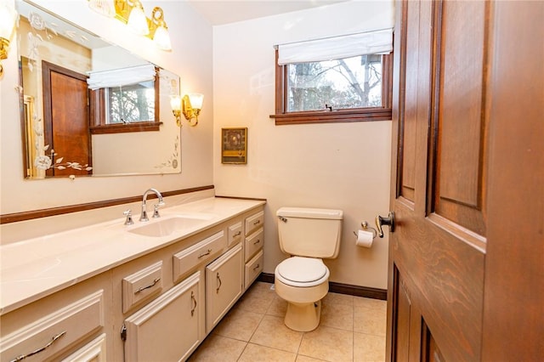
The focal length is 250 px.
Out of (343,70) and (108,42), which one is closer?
(108,42)

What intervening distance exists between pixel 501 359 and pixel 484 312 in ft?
0.17

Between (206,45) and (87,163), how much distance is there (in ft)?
5.35

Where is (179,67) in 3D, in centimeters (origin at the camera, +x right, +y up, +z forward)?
(-77, 94, 208)

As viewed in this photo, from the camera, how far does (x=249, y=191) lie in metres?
2.48

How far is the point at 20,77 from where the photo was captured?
1.10m

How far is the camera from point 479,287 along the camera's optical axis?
1.15 feet

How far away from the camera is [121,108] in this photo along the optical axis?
160cm

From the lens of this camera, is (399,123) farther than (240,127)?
No

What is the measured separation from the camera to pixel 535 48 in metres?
0.27

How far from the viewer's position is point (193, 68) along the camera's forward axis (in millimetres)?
2250

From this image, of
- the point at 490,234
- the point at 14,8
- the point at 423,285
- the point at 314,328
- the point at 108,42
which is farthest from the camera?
the point at 314,328

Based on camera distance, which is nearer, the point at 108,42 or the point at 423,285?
the point at 423,285

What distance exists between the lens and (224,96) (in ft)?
8.26

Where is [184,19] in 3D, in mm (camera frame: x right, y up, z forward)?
(-737, 1349, 2098)

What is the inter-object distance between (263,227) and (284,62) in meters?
1.55

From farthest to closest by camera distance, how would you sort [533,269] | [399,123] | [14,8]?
[14,8], [399,123], [533,269]

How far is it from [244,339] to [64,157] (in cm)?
153

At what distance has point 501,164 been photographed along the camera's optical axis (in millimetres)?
311

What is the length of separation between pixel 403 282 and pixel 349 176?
149 centimetres

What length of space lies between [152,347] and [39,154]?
3.38ft

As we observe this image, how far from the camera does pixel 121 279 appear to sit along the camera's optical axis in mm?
954

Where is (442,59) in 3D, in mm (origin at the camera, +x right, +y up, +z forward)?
(340, 241, 499)
